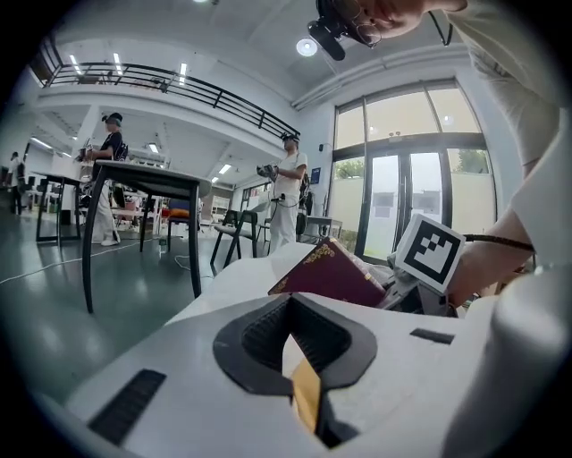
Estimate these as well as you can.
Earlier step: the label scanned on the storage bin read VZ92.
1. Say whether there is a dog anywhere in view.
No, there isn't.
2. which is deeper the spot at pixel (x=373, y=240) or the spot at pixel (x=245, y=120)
spot at pixel (x=245, y=120)
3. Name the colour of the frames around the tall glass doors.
Black or dark grey.
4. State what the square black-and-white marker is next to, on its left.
The marker is next to a dark red, book-like object with gold decoration.
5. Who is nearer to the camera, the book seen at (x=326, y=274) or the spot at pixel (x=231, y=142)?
book seen at (x=326, y=274)
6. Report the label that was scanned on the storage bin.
The label scanned on the storage bin was VZ92.
